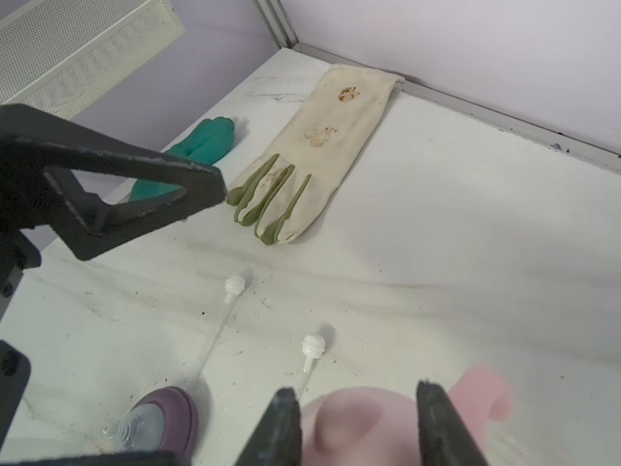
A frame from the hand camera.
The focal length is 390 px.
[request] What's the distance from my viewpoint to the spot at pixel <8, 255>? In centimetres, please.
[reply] Roughly 17 centimetres.
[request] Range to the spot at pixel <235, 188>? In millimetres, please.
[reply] 478 millimetres, roughly.
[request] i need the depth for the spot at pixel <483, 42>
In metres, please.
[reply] The camera is 0.34 metres from the spot at pixel <483, 42>.
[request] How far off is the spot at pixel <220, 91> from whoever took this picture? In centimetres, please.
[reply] It's roughly 68 centimetres from the lens.
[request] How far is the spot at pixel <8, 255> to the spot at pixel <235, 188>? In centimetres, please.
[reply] 32 centimetres or so.
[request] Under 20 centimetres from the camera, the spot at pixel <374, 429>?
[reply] Yes
